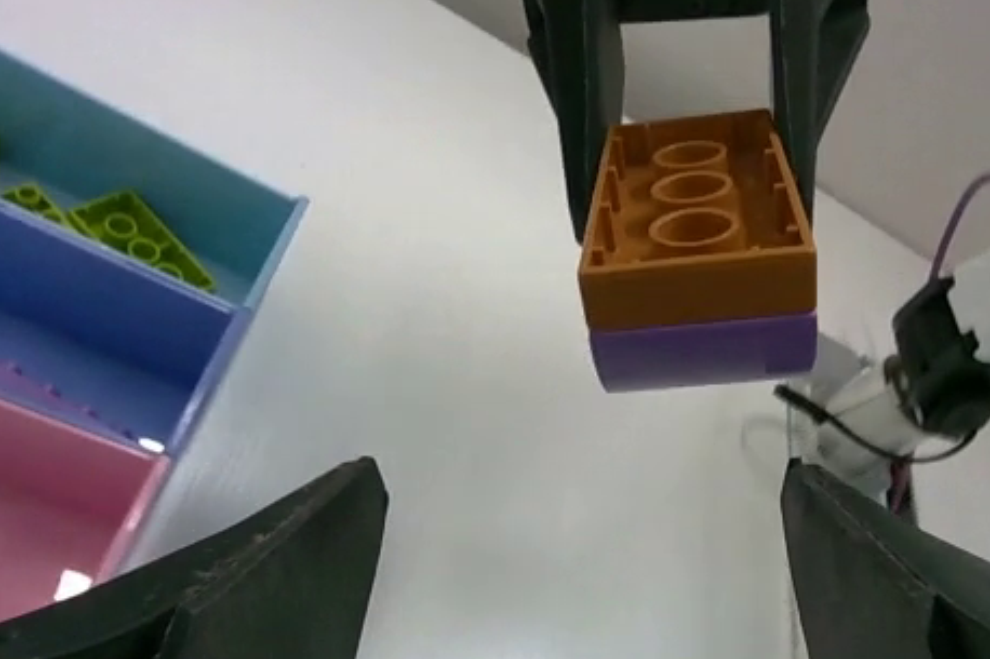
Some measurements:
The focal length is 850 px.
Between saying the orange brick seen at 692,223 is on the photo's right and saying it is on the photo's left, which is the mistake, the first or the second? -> the second
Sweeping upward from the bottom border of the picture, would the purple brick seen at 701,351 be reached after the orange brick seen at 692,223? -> no
